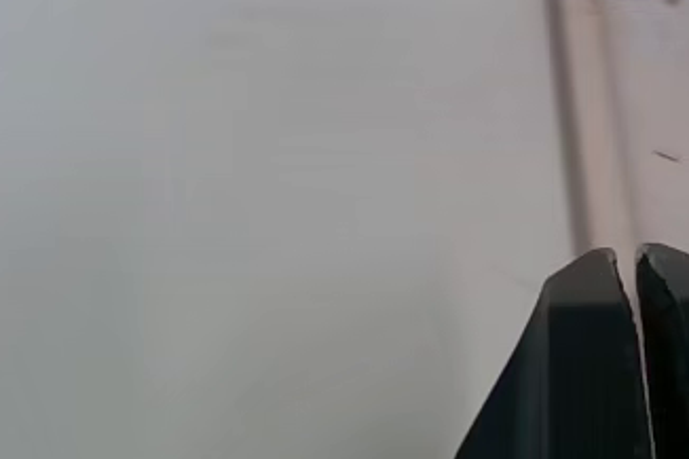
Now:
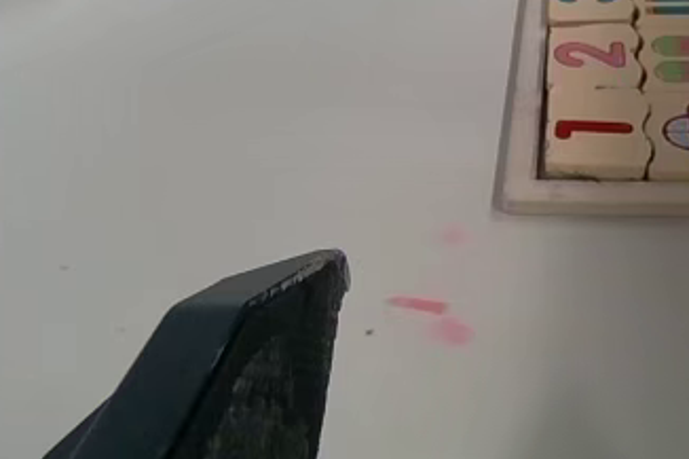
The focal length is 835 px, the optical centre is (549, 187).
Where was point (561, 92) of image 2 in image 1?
out of view
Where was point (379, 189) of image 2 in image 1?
out of view
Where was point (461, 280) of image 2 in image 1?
out of view
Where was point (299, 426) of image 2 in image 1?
on the gripper
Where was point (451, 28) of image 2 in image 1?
out of view
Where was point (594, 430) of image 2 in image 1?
out of view
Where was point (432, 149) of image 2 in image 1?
out of view
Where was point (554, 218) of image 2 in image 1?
out of view
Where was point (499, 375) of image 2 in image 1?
out of view
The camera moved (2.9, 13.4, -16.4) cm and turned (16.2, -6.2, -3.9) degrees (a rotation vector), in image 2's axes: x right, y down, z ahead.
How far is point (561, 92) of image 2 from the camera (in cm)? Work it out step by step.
Same point in image 1: out of view, so can't triangulate
Estimated depth: about 24.1 cm
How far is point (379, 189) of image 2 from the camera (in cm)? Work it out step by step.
Same point in image 1: out of view, so can't triangulate
Estimated depth: about 21.8 cm
